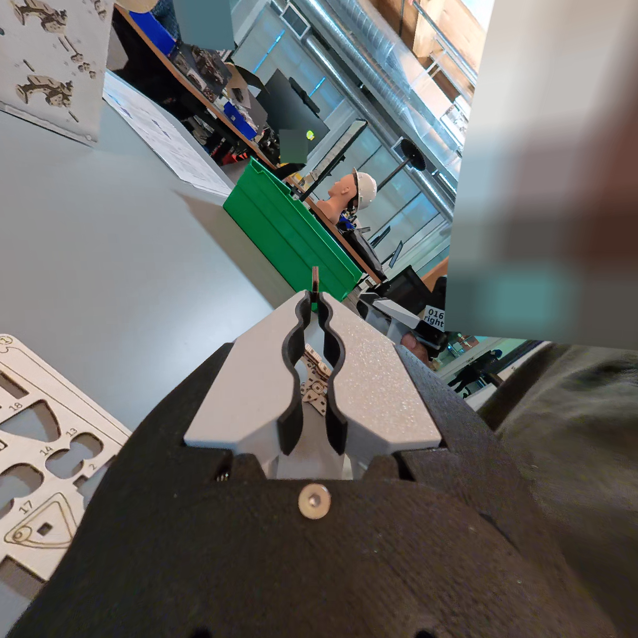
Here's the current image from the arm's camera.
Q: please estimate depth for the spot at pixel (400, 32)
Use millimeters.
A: ~4308 mm.
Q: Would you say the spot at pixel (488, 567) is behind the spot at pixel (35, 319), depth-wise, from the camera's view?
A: No.
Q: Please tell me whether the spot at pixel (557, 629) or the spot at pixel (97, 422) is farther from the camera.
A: The spot at pixel (97, 422).
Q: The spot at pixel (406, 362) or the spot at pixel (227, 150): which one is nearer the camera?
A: The spot at pixel (406, 362).
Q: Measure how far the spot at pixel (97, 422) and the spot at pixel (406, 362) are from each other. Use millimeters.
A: ~144 mm.
